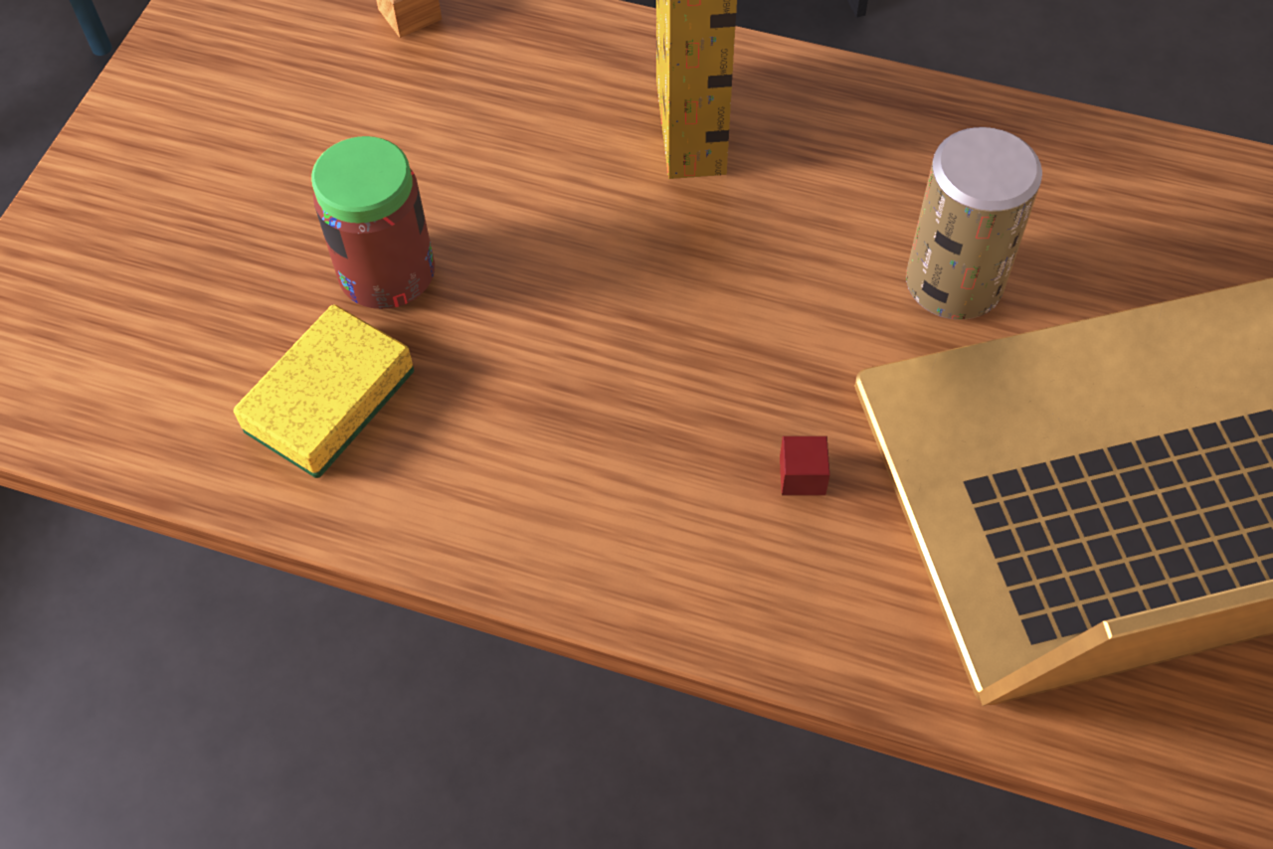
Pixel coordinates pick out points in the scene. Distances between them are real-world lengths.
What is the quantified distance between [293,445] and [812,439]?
31.9cm

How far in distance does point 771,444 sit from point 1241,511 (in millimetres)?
287

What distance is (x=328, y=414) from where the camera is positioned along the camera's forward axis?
0.918 m

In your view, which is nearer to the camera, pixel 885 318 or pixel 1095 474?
pixel 1095 474

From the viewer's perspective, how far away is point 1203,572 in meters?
0.872

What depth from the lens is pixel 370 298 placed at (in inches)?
38.43

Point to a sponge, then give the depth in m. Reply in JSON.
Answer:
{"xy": [324, 391], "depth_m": 0.926}

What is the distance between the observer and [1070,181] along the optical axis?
104.1 centimetres

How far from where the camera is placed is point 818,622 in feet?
2.860

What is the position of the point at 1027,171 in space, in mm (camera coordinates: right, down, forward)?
(237, -153, 889)

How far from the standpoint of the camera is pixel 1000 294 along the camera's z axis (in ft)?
3.190

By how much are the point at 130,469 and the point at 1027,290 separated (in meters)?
0.600

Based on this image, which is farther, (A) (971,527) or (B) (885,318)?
(B) (885,318)

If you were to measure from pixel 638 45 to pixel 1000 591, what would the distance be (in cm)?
50.6

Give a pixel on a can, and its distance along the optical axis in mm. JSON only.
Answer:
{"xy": [972, 222], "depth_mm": 891}

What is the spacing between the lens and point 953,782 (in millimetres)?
1534

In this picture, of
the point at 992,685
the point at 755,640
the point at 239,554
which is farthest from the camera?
the point at 239,554

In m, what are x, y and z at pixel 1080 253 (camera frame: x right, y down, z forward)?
(0.305, -0.118, 1.009)

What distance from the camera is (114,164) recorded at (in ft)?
3.483
